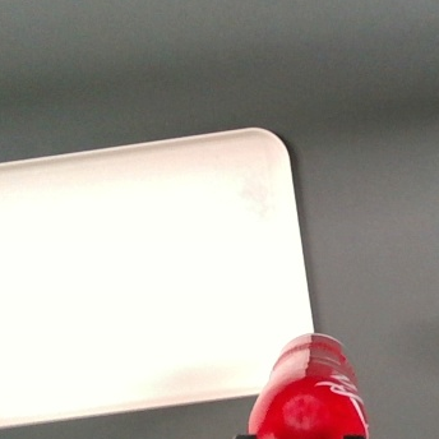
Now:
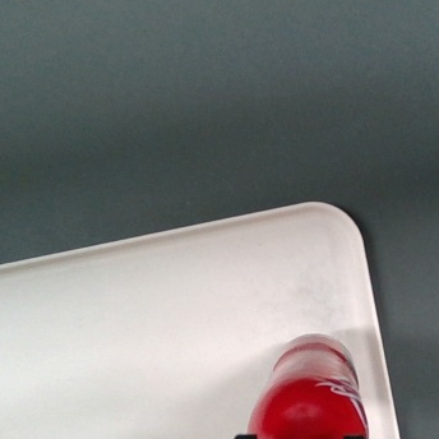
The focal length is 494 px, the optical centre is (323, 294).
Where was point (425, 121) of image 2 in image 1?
[339, 75]
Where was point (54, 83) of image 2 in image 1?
[68, 26]
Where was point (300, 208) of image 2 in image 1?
[246, 132]
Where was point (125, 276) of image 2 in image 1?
[118, 174]
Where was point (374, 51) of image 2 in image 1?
[305, 20]
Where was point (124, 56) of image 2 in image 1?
[121, 9]
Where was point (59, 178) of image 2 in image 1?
[70, 98]
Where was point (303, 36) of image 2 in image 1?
[254, 5]
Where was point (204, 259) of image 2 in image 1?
[176, 165]
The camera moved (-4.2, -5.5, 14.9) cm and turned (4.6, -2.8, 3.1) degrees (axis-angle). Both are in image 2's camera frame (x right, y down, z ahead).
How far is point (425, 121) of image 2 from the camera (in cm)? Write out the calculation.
Match in image 1: (339, 75)
Lens distortion: small
Without the rotation = (339, 75) rotated by (-4.6, 2.8, -3.1) degrees = (352, 119)
Shift in x = 352 - 425 = -73 px
Pixels from centre = 352 - 323 = 29 px
Depth = (focal length * move right - pixels from centre * move ahead) / shift = (494 * (-4.2) - 29 * 14.9) / (-73) = (-2074.8 - 432.1) / (-73) = -2506.9 / (-73) = 34.3 cm
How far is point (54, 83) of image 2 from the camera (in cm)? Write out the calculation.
Match in image 1: (68, 26)
Lens distortion: small
Without the rotation = (68, 26) rotated by (-4.6, 2.8, -3.1) degrees = (94, 93)
Shift in x = 94 - 54 = 40 px
Pixels from centre = 94 - 323 = -229 px
Depth = (focal length * move right - pixels from centre * move ahead) / shift = (494 * (-4.2) - (-229) * 14.9) / 40 = (-2074.8 - (-3412.1)) / 40 = 1337.3 / 40 = 33.4 cm
